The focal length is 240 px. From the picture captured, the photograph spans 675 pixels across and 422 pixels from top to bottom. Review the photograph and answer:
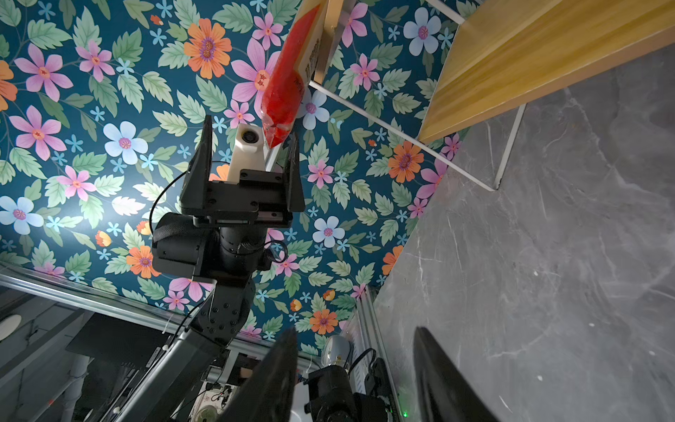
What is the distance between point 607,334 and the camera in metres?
0.216

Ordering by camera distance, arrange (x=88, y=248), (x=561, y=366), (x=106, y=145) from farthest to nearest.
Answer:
1. (x=88, y=248)
2. (x=106, y=145)
3. (x=561, y=366)

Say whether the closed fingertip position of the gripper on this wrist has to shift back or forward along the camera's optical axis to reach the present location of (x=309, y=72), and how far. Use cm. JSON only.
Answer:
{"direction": "forward", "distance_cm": 14.8}

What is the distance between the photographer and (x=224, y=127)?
546 mm

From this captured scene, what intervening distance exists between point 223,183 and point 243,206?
0.154 ft

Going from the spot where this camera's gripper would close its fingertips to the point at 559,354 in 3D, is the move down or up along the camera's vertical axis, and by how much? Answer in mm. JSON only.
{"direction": "down", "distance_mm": 95}

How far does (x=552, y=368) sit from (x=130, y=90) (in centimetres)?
82.7

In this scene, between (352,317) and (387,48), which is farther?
(352,317)

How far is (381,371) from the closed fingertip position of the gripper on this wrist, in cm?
46.6

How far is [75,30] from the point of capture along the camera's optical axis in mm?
467

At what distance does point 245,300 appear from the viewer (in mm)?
328

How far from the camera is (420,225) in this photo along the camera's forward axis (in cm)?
57.2

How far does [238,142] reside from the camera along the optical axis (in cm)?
31.5

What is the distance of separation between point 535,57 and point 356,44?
16.73 inches

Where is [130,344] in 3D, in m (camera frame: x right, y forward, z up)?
(-0.649, 0.685, -0.383)

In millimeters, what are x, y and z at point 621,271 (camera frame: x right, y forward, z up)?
(253, 223, -61)

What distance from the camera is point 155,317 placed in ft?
2.056

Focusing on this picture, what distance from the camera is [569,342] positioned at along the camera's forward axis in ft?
0.781

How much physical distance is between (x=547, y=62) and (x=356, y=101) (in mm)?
427

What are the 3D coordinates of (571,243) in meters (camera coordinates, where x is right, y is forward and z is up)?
(0.248, 0.270, -0.043)

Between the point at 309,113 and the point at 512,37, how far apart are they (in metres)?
0.418

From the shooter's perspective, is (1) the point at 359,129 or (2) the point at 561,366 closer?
(2) the point at 561,366

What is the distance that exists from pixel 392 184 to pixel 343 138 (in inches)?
6.79

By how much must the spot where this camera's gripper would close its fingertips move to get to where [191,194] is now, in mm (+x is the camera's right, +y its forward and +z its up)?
(-154, 131, 58)

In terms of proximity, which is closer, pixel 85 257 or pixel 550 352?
pixel 550 352

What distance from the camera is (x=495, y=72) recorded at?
247 millimetres

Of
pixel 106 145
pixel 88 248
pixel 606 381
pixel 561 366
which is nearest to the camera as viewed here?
pixel 606 381
